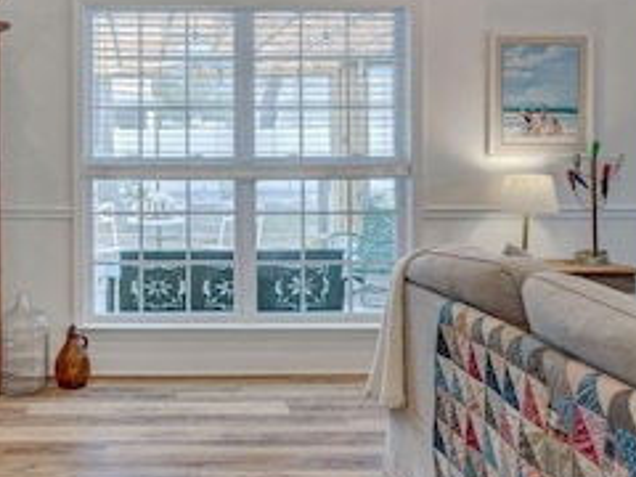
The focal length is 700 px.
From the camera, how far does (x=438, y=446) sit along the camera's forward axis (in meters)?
2.32

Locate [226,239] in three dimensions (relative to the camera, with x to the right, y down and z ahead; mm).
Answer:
(-531, 1, 3913)

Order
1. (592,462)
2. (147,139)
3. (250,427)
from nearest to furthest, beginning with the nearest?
(592,462), (250,427), (147,139)

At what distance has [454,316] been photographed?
7.13 ft

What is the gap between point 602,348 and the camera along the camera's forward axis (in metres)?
1.59

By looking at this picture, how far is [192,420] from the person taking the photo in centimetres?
320

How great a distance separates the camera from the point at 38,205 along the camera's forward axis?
3584mm

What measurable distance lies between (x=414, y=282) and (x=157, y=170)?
1.79m

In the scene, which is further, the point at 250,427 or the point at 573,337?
the point at 250,427

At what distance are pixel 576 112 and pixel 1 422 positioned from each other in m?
3.36

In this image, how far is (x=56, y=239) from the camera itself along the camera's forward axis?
363 cm

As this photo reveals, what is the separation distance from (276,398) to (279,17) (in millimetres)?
2006

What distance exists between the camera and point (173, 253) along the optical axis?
385cm

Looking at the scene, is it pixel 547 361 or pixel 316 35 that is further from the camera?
pixel 316 35

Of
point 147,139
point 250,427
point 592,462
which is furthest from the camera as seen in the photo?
point 147,139

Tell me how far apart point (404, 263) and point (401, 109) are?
169cm

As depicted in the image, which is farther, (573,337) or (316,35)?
(316,35)

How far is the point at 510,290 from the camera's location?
6.48 feet

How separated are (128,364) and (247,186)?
116 cm

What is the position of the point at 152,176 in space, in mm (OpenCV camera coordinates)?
(-917, -342, 3732)

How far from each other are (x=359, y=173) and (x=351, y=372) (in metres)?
1.07

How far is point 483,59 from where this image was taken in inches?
159

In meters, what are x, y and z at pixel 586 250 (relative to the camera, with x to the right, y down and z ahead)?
(1.36, 0.03, 4.17)
